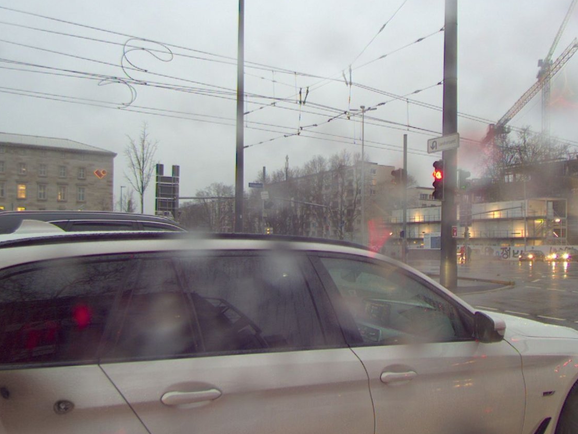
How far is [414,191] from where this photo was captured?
15.1 metres

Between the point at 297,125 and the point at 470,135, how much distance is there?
8503mm

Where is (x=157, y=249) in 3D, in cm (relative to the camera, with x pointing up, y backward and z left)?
(-13, -205, 53)

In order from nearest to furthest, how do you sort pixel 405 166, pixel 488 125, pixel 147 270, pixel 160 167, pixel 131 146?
pixel 147 270 < pixel 488 125 < pixel 405 166 < pixel 131 146 < pixel 160 167

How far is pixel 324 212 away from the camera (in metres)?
53.4

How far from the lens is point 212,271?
7.44 feet

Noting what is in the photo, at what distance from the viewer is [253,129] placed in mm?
23259

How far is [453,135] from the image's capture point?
567 inches

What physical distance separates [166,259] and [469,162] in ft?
45.2

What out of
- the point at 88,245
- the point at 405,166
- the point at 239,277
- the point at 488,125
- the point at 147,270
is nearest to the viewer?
the point at 88,245

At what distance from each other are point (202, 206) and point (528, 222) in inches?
3193

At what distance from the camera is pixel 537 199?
76.3 meters

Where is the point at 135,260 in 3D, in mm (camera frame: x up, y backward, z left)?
(-169, -2046, 615)

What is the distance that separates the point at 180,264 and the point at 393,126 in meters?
13.7

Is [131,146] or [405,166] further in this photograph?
[131,146]

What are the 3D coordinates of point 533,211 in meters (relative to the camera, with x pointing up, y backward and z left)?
(0.67, -73.05, -35.07)

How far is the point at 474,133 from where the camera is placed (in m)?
14.4

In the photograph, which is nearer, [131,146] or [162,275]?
[162,275]

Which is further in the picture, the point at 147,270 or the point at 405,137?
the point at 405,137

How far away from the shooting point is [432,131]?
48.9 feet

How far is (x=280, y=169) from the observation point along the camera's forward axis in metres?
23.5

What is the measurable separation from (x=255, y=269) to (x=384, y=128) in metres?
13.4

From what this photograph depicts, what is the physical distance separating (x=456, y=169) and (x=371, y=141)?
8.49ft
